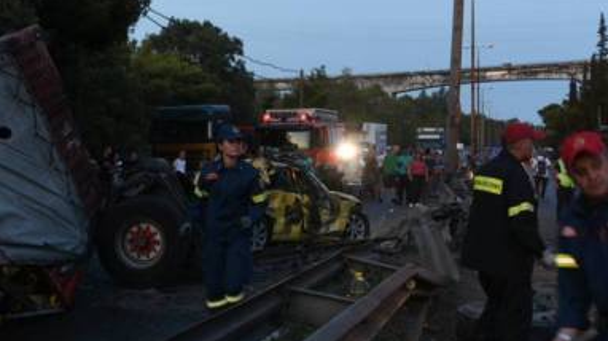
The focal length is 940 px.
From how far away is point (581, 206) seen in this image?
4.05 metres

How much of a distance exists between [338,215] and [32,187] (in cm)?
530

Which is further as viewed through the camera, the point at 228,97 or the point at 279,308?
the point at 228,97

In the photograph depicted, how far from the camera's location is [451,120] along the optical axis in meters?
25.3

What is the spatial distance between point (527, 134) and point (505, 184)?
0.43 metres

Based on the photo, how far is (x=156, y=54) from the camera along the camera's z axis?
177ft

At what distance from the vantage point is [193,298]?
998 centimetres

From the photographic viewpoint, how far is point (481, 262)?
268 inches

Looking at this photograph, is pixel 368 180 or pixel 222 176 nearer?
pixel 222 176

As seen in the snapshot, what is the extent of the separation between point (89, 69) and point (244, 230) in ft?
59.7

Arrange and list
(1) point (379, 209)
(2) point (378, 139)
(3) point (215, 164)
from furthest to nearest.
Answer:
(2) point (378, 139) → (1) point (379, 209) → (3) point (215, 164)

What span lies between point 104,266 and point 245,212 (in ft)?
13.2

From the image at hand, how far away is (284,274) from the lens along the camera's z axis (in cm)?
1151

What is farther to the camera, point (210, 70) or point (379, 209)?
point (210, 70)

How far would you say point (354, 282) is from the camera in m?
8.90

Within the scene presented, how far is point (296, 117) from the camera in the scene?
30228 mm

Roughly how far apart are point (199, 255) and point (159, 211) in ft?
3.08

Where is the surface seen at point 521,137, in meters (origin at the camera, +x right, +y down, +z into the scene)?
(1.51, -0.22, 6.87)

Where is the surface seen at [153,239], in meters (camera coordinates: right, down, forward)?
(-1.70, 0.78, 10.52)

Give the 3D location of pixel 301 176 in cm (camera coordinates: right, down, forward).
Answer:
(-4, 8, 1304)

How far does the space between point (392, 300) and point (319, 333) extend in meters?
2.04

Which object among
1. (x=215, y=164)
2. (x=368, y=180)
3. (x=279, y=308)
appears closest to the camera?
(x=279, y=308)

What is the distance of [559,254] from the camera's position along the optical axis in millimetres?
4176
